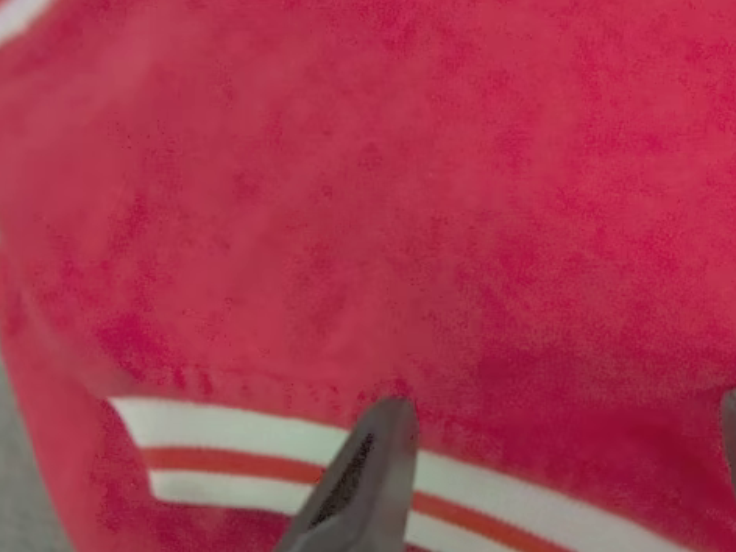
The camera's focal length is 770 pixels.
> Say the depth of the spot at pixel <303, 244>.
15.5 centimeters
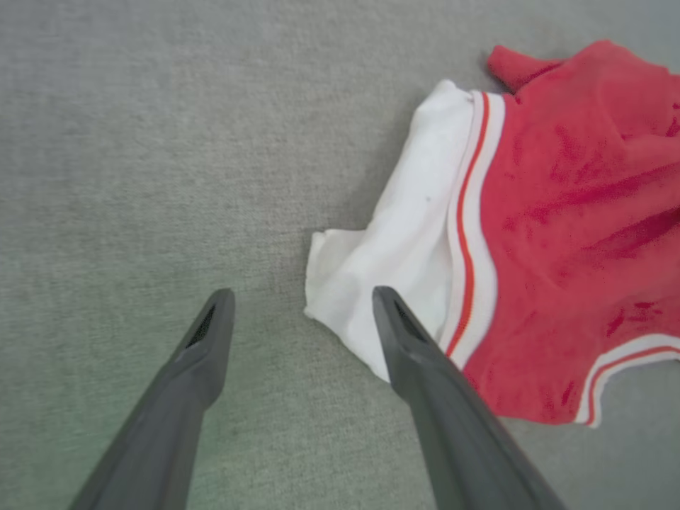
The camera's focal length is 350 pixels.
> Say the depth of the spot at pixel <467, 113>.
17.3 centimeters
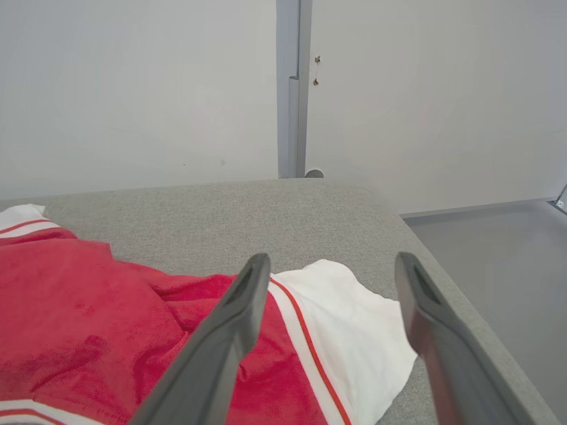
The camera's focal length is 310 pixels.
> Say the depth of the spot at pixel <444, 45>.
60.8 centimeters
